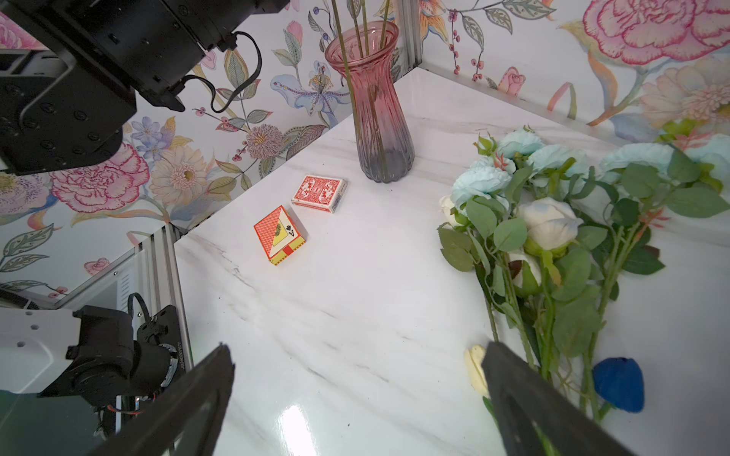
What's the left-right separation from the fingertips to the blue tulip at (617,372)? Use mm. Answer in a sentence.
The lateral shift required before the jaws line up with the blue tulip at (617,372) is 239 millimeters right.
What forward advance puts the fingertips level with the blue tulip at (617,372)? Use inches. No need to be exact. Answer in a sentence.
Measured along the approach axis, the fingertips are short of the blue tulip at (617,372) by 4 inches.
